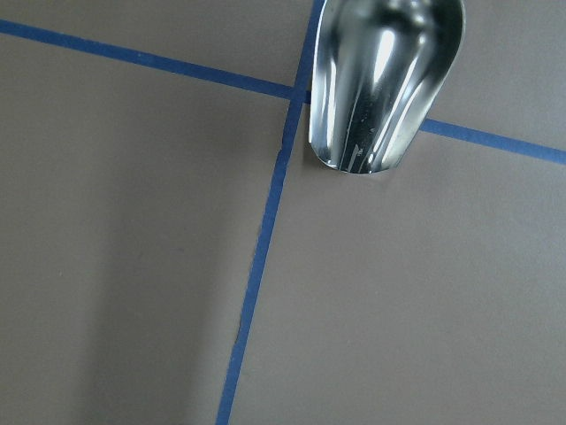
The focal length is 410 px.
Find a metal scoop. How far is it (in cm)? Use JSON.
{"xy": [374, 117], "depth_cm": 29.1}
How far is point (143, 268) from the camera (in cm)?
32.6
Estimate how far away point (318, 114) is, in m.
0.30
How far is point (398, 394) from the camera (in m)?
0.33
